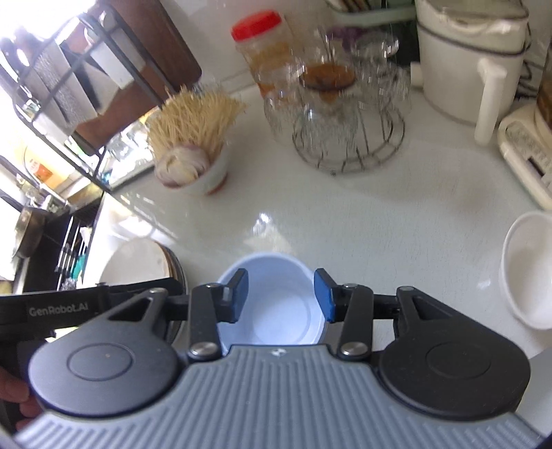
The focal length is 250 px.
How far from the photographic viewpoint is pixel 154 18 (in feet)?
1.050

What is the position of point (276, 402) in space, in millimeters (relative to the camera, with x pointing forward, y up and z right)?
(39, -37, -1)

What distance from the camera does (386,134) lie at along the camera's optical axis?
0.330m

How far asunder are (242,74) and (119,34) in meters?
0.286

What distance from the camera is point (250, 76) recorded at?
1.669ft

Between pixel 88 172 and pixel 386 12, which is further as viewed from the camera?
pixel 88 172

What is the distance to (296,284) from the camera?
263 mm

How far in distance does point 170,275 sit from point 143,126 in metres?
0.371

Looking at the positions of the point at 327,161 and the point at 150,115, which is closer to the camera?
the point at 327,161

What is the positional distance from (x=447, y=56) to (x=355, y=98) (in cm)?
15.0

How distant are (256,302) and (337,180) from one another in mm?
182

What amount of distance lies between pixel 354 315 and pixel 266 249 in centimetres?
24.7

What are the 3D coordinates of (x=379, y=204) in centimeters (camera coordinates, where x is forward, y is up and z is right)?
(29.0, 0.9, 11.9)

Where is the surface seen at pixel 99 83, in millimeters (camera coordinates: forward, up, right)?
(330, 230, -325)

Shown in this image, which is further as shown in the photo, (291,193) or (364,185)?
(291,193)

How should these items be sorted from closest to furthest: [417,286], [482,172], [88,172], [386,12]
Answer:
[417,286] < [482,172] < [386,12] < [88,172]

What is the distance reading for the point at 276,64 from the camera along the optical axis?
27.6 cm

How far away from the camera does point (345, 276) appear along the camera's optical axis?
0.864ft

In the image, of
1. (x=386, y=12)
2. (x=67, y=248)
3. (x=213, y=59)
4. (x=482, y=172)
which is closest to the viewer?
(x=482, y=172)

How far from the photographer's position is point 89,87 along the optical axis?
1.070 feet

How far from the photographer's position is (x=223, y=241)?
13.61 inches

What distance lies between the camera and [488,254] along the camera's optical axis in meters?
0.209

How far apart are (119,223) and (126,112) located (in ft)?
0.792
